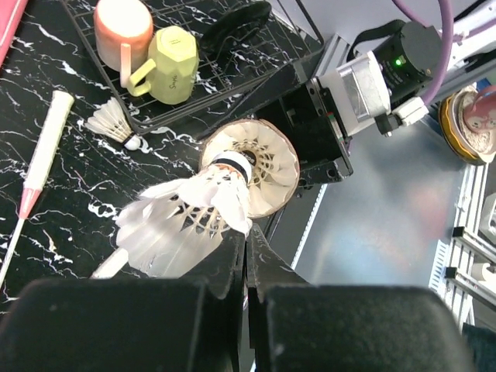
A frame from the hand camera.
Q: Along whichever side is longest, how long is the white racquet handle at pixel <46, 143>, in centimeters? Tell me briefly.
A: It's about 16 centimetres long.
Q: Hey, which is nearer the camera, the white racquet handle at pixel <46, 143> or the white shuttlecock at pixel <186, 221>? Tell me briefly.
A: Should be the white shuttlecock.
